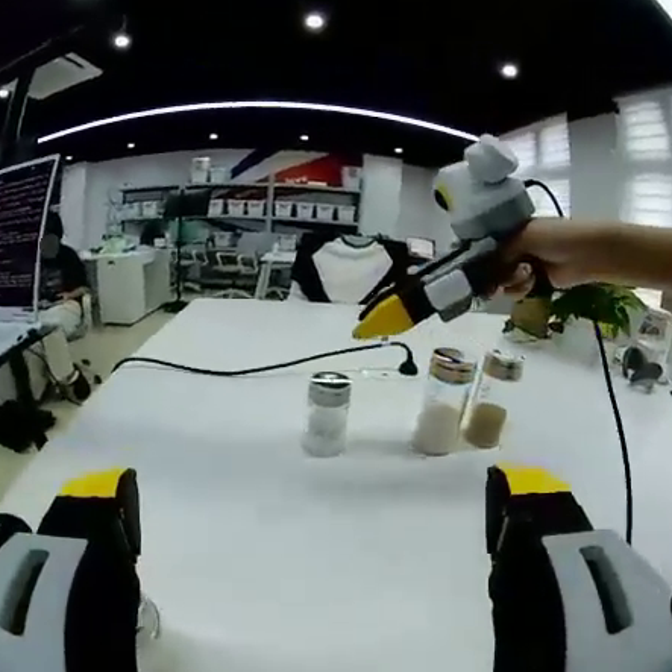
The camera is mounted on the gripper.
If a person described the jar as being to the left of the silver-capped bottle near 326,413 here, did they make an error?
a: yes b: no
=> a: yes
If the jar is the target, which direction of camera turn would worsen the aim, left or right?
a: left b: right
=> a: left
